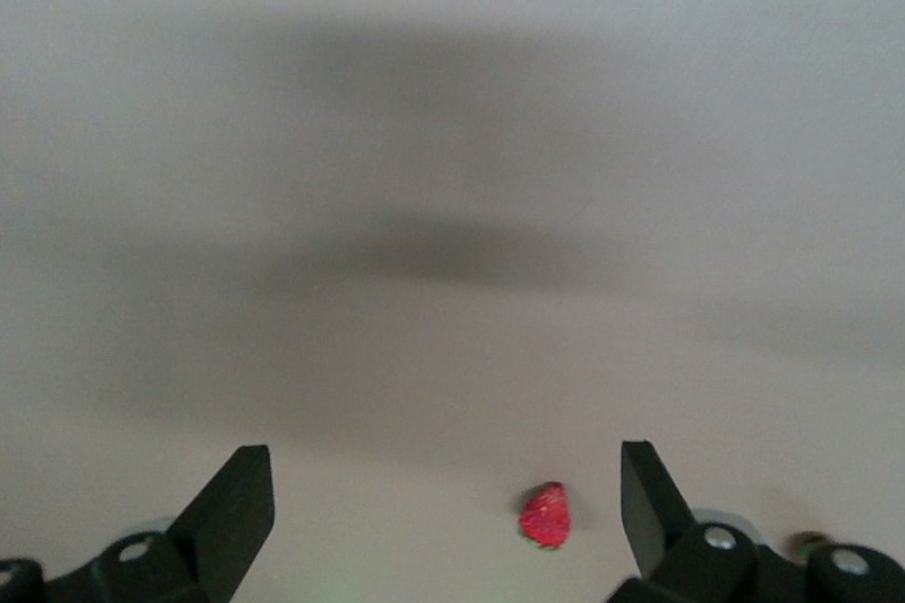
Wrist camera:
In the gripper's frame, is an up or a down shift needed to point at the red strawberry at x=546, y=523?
Down.
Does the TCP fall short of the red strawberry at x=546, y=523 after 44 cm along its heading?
No.
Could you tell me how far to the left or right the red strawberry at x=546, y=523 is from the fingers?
0.050 m to the right.
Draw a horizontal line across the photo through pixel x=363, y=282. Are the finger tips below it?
Yes.
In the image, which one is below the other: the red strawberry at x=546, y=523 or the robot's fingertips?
The red strawberry at x=546, y=523.
